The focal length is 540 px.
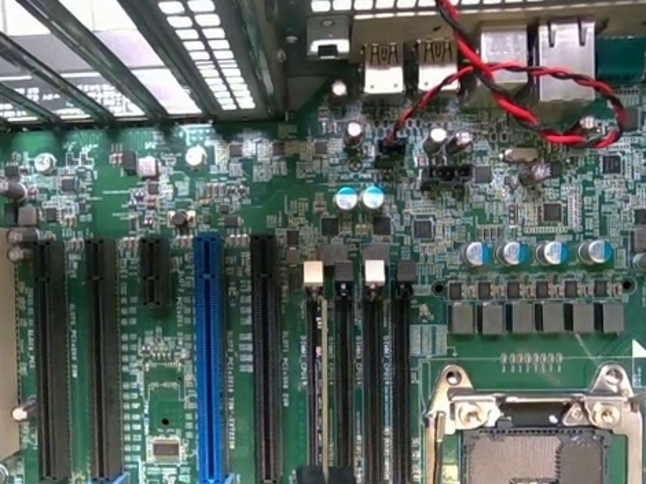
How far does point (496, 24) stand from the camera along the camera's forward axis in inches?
6.82

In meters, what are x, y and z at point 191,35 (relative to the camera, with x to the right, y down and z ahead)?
(-0.031, -0.049, 0.130)

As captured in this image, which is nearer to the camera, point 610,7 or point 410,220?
point 610,7

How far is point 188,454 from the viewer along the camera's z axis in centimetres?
19.6

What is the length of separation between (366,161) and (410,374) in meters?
0.08

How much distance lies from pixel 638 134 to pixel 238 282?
0.15 meters

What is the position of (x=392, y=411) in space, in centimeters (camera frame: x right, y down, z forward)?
(2.5, 6.2, 19.6)

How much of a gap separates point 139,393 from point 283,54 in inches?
5.23

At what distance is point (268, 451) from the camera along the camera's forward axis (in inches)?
7.58

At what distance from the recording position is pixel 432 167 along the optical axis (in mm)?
196

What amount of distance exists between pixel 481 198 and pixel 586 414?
3.36 inches

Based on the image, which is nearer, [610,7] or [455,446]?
[610,7]

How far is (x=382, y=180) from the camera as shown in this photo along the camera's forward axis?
0.663 feet

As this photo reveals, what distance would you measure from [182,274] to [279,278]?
0.121 feet

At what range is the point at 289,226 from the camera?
0.660 ft

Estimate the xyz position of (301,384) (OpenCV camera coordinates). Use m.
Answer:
(-0.008, 0.053, 0.198)

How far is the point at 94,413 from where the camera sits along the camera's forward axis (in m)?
0.19

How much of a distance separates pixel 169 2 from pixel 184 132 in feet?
0.30

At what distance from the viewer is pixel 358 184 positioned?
0.20m

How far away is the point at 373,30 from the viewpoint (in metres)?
0.18
